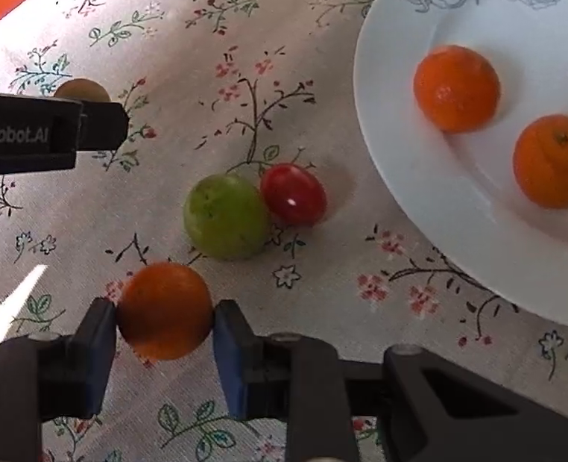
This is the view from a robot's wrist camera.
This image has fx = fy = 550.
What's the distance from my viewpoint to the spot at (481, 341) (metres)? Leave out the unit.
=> 0.170
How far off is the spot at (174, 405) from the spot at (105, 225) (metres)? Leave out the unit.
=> 0.084
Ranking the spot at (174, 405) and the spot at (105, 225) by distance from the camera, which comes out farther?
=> spot at (105, 225)
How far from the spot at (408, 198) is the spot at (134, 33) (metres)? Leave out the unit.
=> 0.180
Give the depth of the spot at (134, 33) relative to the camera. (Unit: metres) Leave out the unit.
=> 0.277
